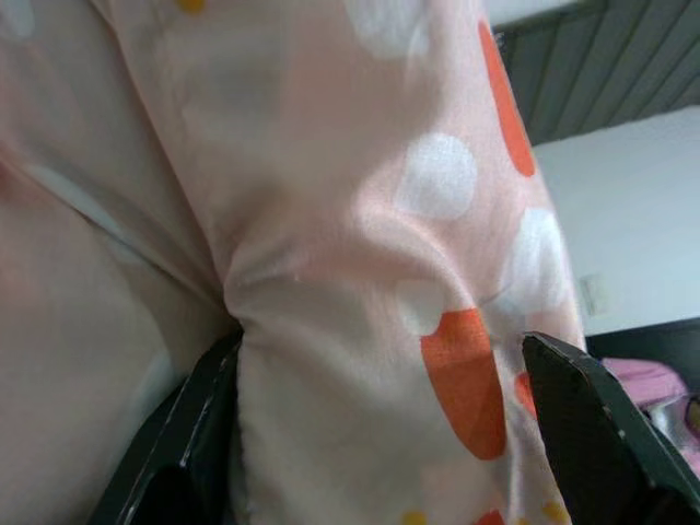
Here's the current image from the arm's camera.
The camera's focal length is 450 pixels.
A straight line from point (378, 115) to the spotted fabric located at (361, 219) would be 2 cm long.
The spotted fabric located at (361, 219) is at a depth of 9 cm.
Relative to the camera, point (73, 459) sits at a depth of 7 cm.
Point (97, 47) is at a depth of 9 cm.
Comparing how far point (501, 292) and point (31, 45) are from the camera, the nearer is point (31, 45).
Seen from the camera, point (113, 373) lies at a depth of 8 cm.
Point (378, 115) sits 9 cm from the camera.
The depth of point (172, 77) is 9 cm.
